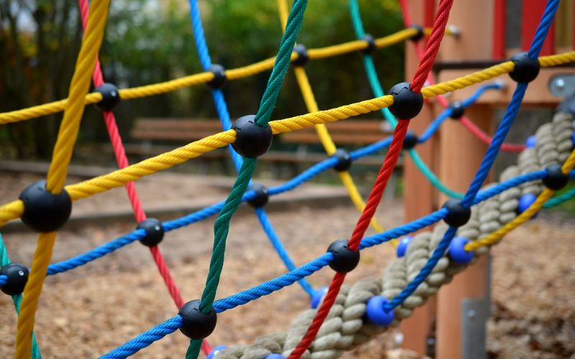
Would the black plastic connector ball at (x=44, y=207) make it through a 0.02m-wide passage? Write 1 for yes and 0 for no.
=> 0
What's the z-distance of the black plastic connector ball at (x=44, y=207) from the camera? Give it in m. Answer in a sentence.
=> The black plastic connector ball at (x=44, y=207) is at a depth of 0.841m.
